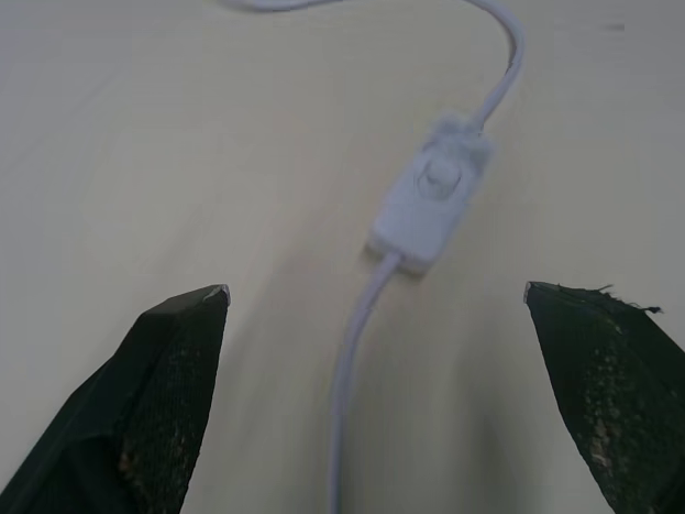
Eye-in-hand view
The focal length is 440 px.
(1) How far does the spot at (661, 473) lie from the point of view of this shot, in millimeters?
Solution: ~60 millimeters
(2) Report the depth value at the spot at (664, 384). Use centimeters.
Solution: ~6.0 centimeters
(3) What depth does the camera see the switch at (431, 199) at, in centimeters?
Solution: ~15.1 centimeters
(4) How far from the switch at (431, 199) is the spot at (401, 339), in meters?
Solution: ~0.049 meters
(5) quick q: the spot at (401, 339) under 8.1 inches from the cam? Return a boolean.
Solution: true
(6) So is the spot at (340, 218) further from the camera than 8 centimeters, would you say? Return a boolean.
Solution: true
